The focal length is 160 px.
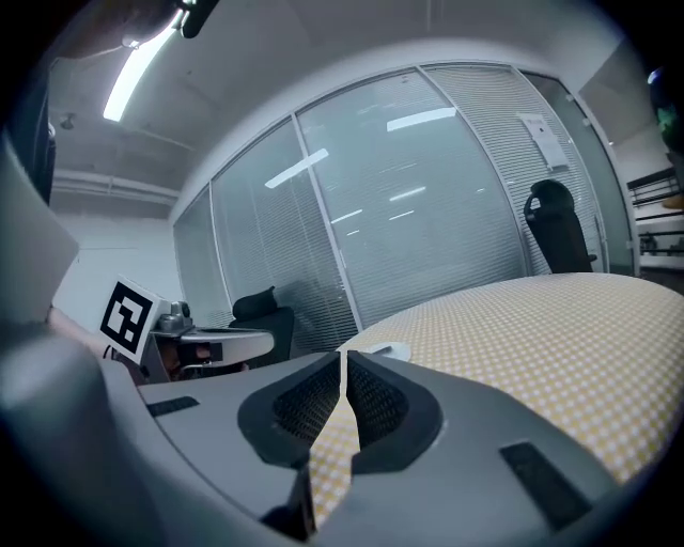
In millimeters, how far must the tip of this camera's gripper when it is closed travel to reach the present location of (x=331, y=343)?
1009

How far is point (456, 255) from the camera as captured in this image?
0.758 meters

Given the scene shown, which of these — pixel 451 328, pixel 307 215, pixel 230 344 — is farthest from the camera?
pixel 307 215

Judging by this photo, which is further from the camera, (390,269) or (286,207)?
(286,207)

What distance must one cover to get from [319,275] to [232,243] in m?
0.871

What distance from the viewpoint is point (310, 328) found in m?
1.059

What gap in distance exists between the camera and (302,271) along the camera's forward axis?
103.7 centimetres

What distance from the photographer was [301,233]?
3.330 feet

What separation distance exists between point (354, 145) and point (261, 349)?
113.6cm

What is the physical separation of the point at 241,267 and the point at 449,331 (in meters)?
1.421

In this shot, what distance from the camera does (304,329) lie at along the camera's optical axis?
107.5 cm

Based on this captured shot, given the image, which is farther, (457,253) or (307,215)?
(307,215)

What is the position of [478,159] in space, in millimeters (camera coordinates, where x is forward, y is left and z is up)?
(653, -776, 651)

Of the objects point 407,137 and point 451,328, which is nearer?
point 451,328

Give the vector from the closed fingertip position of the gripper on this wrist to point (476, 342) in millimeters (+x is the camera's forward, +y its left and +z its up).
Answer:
(190, -316, -110)

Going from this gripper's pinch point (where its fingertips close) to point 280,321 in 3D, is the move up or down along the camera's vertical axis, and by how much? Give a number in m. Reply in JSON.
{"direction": "down", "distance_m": 0.203}

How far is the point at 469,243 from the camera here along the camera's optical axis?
730 mm

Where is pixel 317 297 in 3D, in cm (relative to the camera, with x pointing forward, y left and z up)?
(102.2, 16.2, -16.0)

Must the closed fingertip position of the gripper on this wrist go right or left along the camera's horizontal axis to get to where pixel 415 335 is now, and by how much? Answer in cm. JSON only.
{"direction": "right", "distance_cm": 22.8}

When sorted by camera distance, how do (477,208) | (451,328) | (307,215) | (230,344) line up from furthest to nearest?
(307,215)
(477,208)
(451,328)
(230,344)

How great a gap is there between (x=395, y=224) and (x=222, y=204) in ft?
4.950

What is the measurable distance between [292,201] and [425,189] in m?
0.833

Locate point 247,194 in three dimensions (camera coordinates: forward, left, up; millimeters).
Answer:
(1136, 783, 636)

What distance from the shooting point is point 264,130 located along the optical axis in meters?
1.022

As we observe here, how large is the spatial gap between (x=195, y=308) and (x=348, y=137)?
2.324m

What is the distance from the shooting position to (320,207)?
37.72 inches

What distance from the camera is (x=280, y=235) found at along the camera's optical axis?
106.6cm
